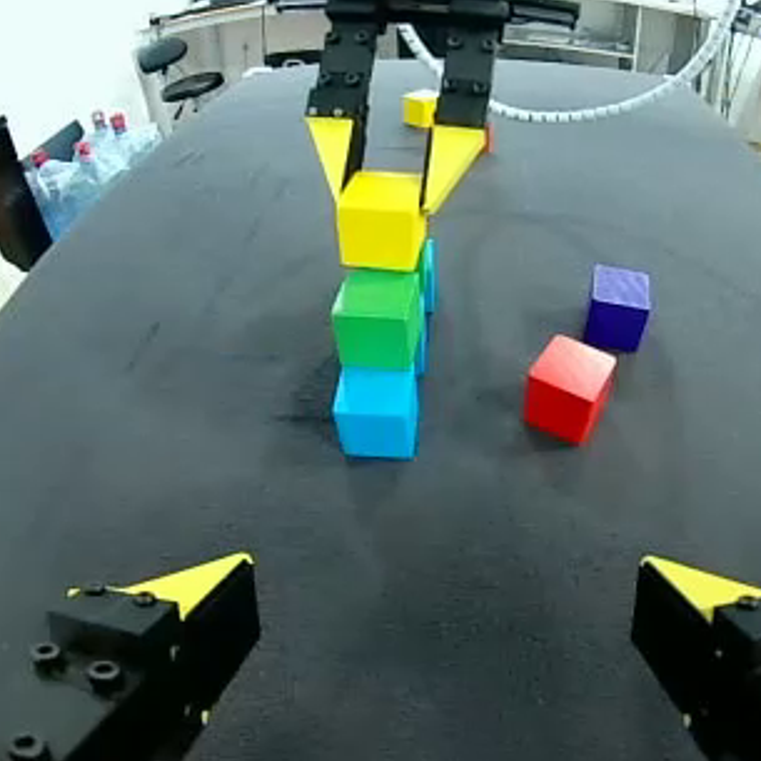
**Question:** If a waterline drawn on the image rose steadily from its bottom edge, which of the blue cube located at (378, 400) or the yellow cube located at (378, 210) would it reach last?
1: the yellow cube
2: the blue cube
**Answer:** 1

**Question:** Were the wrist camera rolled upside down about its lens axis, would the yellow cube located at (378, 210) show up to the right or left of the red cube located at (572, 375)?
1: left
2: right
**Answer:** 2

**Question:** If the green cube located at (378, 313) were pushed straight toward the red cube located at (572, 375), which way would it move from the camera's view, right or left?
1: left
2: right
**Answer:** 2

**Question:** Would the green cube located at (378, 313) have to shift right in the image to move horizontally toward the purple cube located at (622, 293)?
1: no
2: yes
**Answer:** 2

